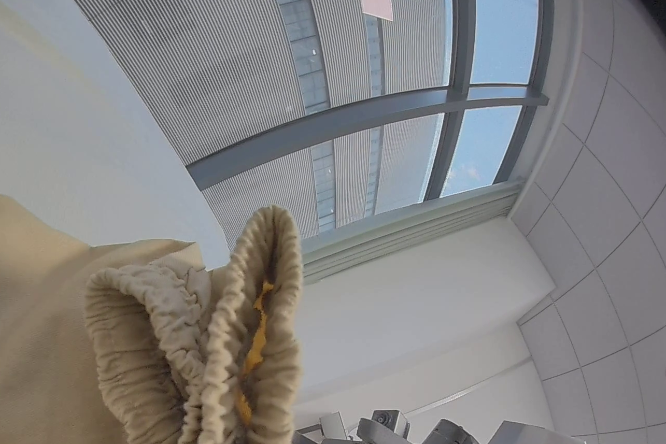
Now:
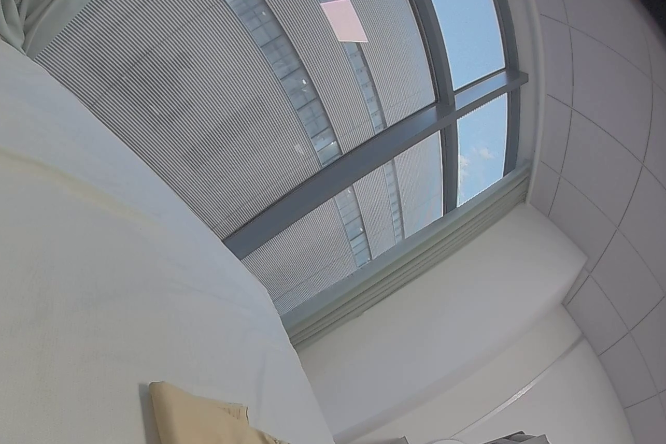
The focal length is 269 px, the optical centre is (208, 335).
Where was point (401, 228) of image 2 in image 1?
[373, 204]
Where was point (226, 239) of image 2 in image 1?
[190, 165]
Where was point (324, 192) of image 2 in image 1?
[303, 140]
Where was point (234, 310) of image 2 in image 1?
[170, 224]
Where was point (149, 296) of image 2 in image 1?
[29, 133]
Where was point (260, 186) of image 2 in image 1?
[235, 117]
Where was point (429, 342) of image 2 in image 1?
[377, 325]
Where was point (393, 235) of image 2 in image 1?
[363, 209]
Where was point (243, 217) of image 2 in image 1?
[212, 149]
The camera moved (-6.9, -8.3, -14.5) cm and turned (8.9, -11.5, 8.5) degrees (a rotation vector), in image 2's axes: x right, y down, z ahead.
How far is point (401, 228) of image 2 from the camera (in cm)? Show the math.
Same point in image 1: (373, 204)
Lens distortion: too large to triangulate
Depth: about 159.2 cm
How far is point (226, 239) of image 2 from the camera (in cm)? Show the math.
Same point in image 1: (190, 165)
Lens distortion: too large to triangulate
Depth: about 148.7 cm
